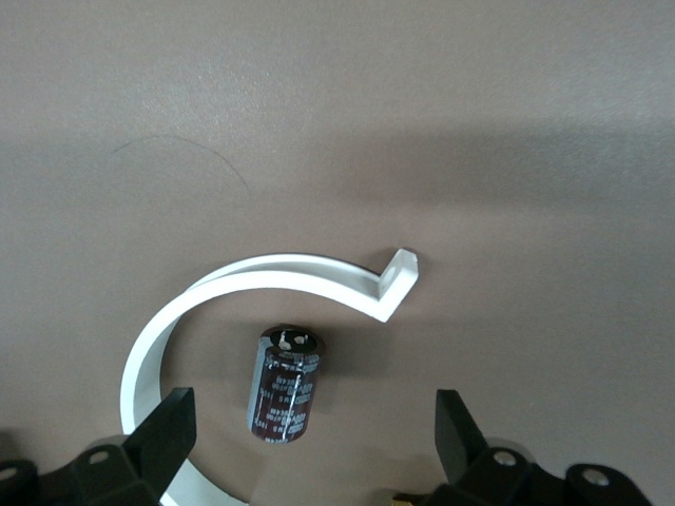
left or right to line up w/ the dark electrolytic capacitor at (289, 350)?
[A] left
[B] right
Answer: A
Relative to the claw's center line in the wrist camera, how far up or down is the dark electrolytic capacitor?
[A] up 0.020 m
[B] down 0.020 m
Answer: A
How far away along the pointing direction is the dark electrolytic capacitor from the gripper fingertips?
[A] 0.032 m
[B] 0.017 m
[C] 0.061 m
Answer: B
